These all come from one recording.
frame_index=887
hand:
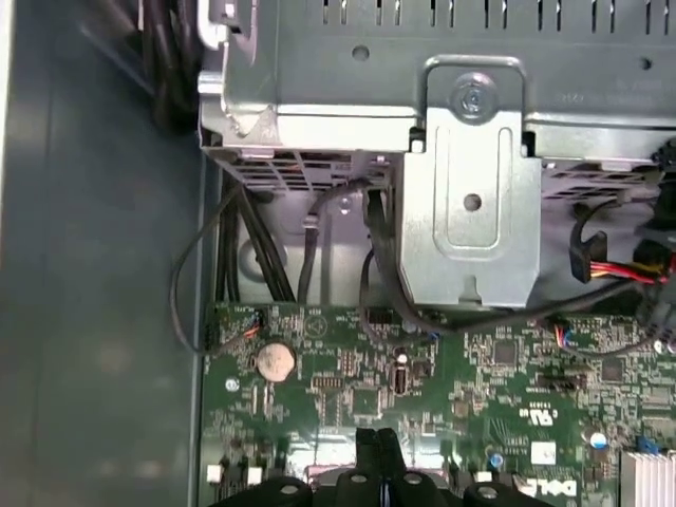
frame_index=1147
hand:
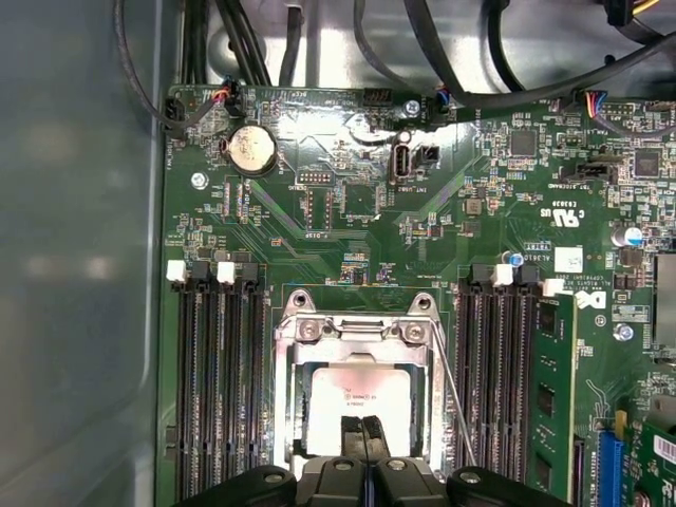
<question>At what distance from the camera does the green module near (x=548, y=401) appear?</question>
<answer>6.7 inches</answer>
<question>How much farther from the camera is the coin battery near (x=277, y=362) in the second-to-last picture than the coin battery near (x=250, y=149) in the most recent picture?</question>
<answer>1.5 inches</answer>
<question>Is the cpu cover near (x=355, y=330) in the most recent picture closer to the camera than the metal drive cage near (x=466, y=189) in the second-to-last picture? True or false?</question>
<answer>false</answer>
